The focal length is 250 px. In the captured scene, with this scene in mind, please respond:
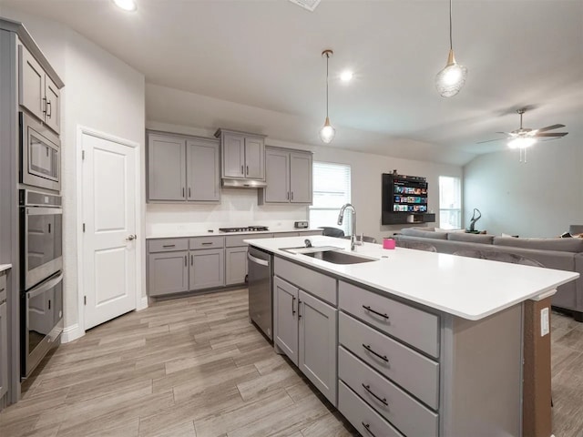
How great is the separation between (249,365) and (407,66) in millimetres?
3500

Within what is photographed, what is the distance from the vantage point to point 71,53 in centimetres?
233

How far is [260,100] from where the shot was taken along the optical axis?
370 centimetres

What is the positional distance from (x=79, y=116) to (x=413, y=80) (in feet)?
12.3

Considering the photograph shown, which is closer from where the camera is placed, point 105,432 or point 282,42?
point 105,432

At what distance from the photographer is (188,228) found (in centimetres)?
410

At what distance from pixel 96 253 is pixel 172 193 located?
1.34m

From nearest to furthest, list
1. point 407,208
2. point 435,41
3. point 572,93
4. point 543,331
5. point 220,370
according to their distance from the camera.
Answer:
point 543,331 < point 220,370 < point 435,41 < point 572,93 < point 407,208

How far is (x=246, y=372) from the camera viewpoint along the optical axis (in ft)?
6.30

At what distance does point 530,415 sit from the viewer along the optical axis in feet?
3.92

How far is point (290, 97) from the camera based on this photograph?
3.64 m

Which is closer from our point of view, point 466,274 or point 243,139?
point 466,274

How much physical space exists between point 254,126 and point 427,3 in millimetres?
2906

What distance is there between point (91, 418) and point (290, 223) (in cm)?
390

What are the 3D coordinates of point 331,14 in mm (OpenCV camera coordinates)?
(336, -1734, 2111)

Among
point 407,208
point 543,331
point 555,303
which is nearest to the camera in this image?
point 543,331

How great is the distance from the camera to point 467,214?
7805mm

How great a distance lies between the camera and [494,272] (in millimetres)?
1377

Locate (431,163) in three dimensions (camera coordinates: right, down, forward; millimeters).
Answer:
(4083, -1609, 7273)

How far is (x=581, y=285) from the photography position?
267 centimetres

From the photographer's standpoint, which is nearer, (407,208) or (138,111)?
(138,111)

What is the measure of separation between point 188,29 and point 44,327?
2.77m

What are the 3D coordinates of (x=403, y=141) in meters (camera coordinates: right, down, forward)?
(2.59, -1.79, 5.79)
